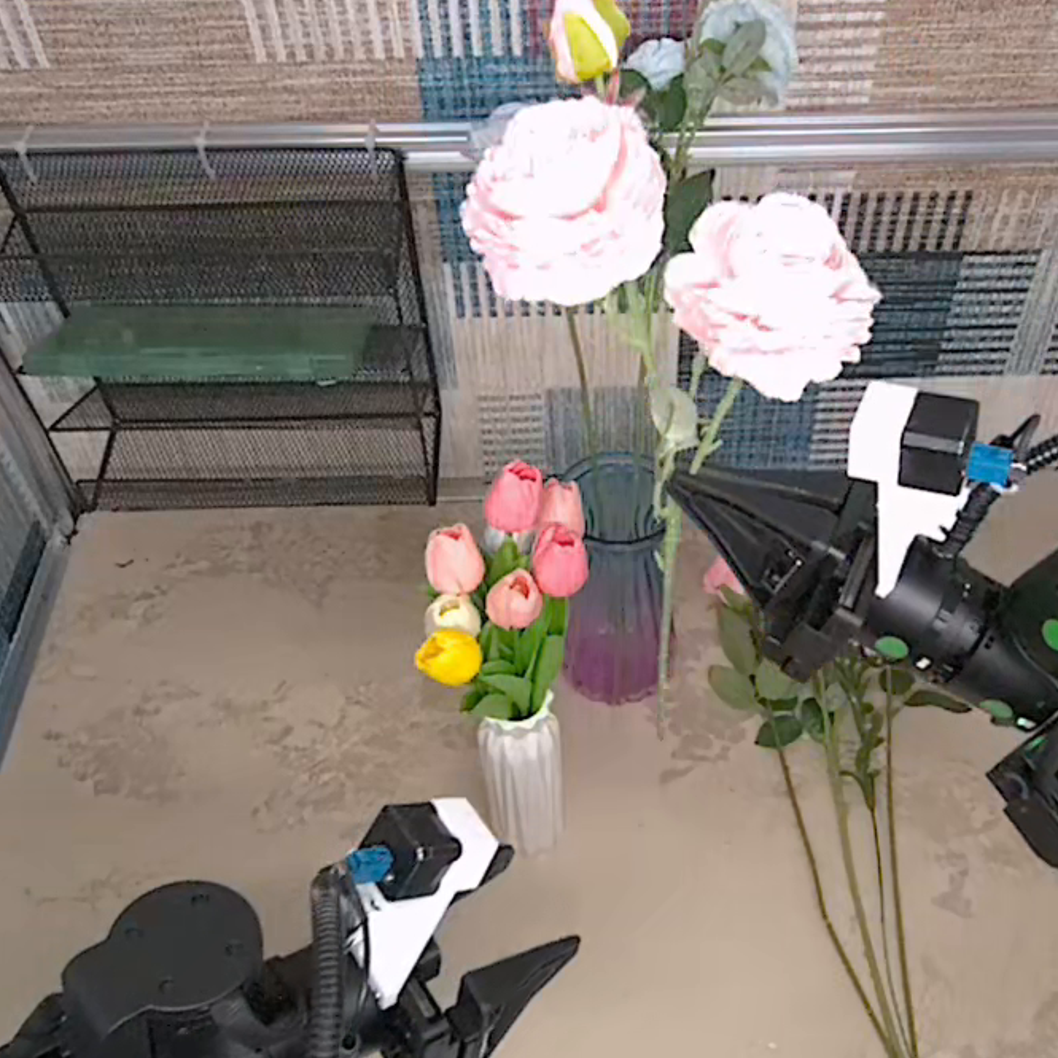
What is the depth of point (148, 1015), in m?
0.438
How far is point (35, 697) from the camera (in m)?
1.079
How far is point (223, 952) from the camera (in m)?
0.458
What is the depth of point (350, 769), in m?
1.027
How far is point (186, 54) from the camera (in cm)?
91.1
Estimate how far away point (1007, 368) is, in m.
1.175
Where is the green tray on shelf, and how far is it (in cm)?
(142, 341), 99.4 cm
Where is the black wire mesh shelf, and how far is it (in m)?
(194, 326), 1.103 m
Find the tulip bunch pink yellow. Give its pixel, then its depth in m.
(498, 600), 0.733 m
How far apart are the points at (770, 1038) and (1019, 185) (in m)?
0.725
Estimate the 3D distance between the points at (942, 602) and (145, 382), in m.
0.870
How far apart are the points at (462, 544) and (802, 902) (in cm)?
41.7
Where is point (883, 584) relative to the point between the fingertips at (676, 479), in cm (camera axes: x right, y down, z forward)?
8.8, 5.0, -4.0
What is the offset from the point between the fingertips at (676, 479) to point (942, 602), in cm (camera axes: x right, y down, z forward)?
11.8, 5.8, -2.6
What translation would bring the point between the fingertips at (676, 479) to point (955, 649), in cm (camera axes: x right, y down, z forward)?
12.8, 8.0, -1.4
